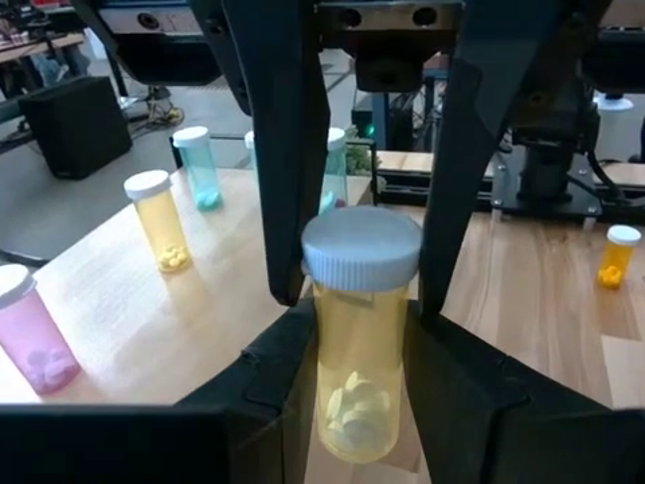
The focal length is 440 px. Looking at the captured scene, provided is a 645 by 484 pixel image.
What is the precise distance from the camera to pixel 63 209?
8.733 feet

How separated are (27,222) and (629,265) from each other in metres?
2.943

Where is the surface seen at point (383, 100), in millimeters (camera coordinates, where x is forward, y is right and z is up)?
(1631, 229, 531)

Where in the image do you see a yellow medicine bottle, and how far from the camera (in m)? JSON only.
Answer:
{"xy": [356, 363], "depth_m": 0.095}

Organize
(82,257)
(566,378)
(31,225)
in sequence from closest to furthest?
(82,257), (566,378), (31,225)

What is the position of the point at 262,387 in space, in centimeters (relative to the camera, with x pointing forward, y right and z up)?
(6.3, -0.9, -2.1)

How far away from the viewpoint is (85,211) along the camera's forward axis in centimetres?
260.0

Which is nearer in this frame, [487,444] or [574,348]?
[487,444]

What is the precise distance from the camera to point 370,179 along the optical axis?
0.376 meters

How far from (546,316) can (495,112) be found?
38.5cm

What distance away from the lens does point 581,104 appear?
483 mm

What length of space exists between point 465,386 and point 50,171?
148.18 inches

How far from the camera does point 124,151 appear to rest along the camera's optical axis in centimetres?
331.0

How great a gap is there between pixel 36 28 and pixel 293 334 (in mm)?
4129

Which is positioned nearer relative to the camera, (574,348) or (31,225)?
(574,348)

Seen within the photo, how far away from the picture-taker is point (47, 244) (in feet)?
7.616

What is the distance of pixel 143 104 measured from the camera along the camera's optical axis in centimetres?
392.2

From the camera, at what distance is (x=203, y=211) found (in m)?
0.351
